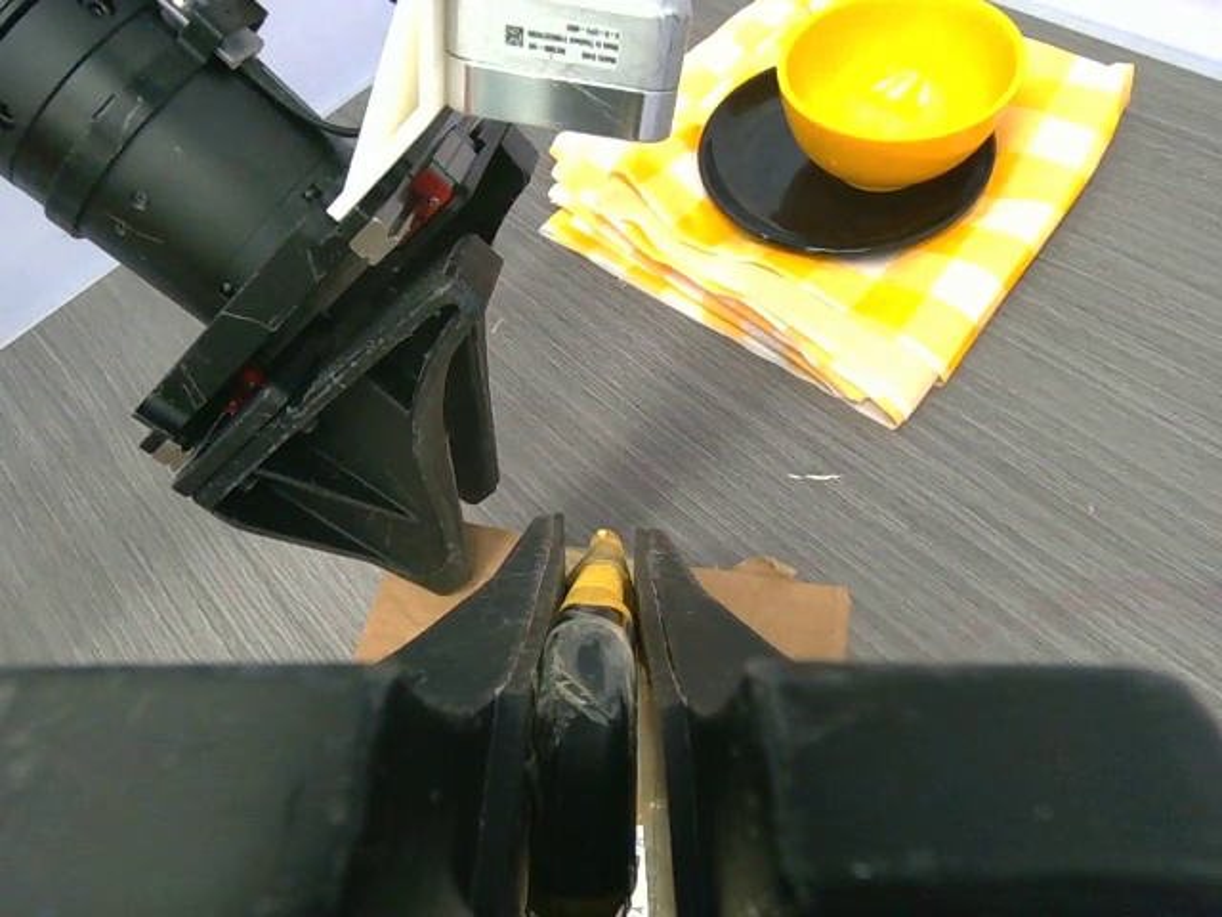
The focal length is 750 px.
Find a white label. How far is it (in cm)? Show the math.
Pixel: (545, 39)
Edges: (504, 33), (619, 49)
Size in pixels = sqrt((619 - 504)**2 + (49 - 33)**2) = 116 px
Real size ~ 2.0 cm
Depth = focal length * real size / size in pixels = 750 * 2.0 / 116 = 12.9 cm
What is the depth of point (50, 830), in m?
0.03
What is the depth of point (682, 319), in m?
0.39
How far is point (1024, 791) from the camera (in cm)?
3.1
